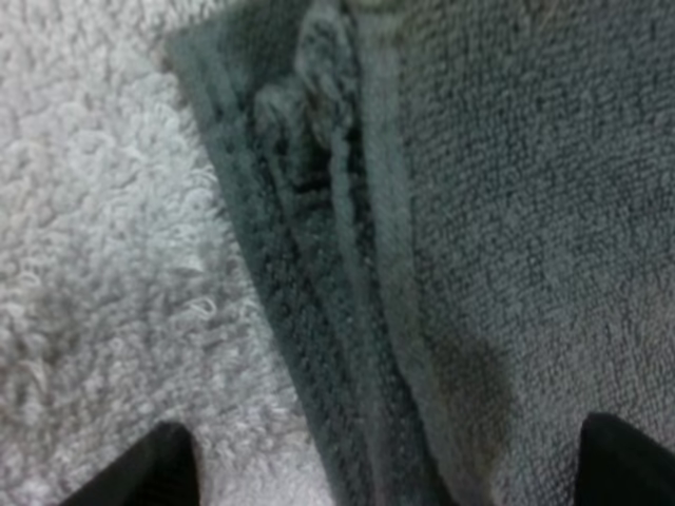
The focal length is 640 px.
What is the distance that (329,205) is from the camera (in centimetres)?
11.9

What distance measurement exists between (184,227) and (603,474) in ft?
0.254

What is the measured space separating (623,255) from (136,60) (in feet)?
0.334

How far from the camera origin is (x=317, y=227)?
12.0 cm

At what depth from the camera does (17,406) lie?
106mm

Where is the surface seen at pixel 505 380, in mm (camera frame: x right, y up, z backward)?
(30, -22, -124)

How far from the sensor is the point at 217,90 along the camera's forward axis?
0.358 ft

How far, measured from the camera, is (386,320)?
4.51 inches

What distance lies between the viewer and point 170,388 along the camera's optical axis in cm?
11.9

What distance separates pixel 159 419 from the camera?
119 millimetres

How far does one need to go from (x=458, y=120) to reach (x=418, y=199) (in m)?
0.015

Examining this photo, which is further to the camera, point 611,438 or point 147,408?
point 147,408

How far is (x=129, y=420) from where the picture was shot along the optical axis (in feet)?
0.381

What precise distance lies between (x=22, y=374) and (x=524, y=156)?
0.304 ft

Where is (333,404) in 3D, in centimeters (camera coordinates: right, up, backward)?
(-0.4, -2.9, -13.4)

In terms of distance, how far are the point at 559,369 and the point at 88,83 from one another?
0.324ft

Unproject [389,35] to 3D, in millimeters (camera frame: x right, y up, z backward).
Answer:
(7, 40, -113)

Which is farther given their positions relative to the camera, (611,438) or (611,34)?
(611,34)

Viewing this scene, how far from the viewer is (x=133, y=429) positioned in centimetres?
11.7

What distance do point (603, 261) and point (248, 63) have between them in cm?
7.9
